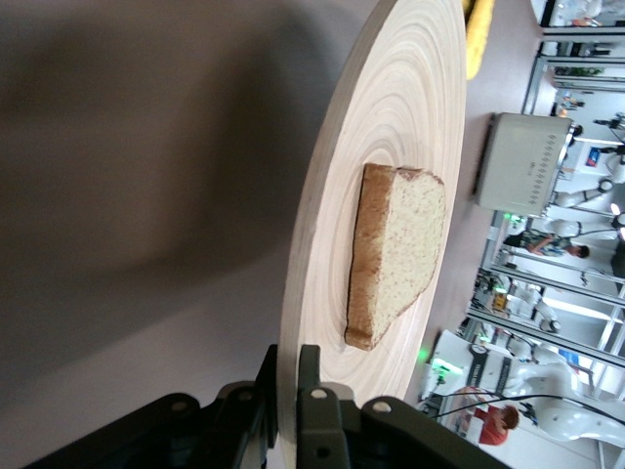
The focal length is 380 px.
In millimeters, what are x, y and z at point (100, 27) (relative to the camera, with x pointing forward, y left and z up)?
(140, 80, 79)

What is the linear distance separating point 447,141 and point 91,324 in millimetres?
275

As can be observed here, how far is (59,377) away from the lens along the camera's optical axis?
16.2 centimetres

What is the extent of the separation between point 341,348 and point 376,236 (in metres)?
0.073

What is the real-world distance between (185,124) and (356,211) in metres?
0.103

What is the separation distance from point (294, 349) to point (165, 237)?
9.7 cm

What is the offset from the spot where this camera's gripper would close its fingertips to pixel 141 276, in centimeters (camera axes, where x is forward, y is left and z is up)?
(2.0, 7.5, 4.4)

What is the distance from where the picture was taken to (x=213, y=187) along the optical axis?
210 millimetres

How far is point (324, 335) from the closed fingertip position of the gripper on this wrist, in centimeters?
5.0

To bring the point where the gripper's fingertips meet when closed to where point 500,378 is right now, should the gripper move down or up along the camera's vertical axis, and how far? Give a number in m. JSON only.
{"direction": "down", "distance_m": 0.329}

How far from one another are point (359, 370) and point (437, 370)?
0.963 meters

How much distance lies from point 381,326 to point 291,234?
0.098 m

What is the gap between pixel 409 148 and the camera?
26.0 centimetres

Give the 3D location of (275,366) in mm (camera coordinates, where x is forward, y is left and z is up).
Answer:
(139, 15, -47)

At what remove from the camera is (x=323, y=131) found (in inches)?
5.08

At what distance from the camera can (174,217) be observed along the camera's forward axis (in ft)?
0.632

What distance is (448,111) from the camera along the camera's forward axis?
28.6 cm

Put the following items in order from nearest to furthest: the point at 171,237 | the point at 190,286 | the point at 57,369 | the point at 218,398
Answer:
the point at 218,398 < the point at 57,369 < the point at 171,237 < the point at 190,286

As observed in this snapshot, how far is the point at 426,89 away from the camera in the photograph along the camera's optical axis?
24.4cm

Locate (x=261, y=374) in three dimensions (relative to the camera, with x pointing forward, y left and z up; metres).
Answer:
(0.135, 0.019, -0.049)

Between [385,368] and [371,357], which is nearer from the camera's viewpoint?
[371,357]

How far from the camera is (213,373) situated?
25.5cm

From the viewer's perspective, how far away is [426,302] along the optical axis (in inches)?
13.91

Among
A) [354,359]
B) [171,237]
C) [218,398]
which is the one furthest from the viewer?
[354,359]

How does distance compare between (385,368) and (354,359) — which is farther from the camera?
(385,368)

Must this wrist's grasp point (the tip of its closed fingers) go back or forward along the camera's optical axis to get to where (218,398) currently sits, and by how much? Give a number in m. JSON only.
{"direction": "back", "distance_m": 0.042}

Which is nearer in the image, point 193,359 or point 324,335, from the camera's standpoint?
point 324,335
